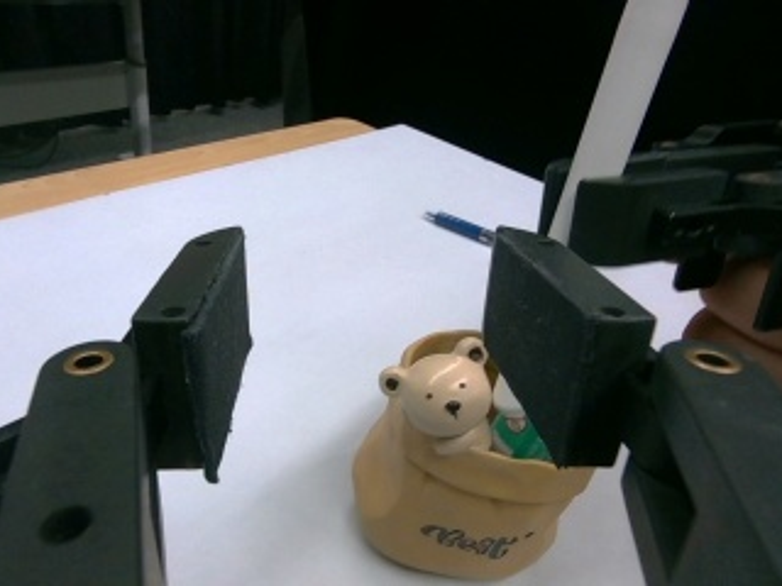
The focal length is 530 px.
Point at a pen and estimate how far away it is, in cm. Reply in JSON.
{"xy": [445, 220], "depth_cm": 46.3}
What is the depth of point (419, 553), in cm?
20.3
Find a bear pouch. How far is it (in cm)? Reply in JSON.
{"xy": [460, 511], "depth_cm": 18.6}
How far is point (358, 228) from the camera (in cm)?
44.8
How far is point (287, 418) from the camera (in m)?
0.27
